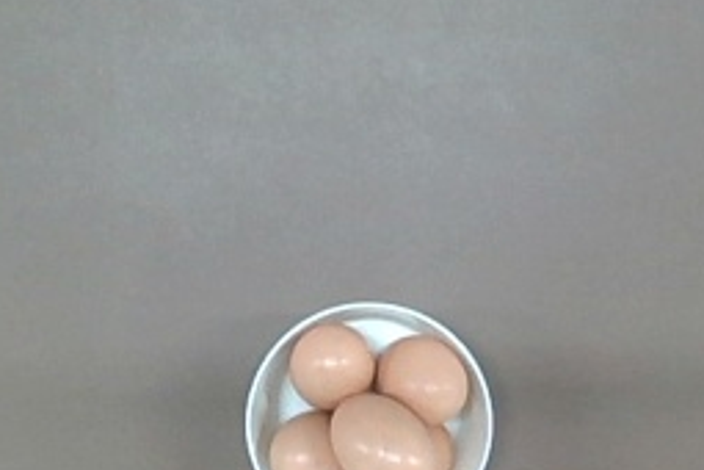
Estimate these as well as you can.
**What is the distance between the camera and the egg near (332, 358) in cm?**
About 50.9 centimetres

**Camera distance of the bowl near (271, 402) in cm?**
About 53.8 centimetres

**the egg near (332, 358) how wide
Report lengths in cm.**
About 4.0 centimetres

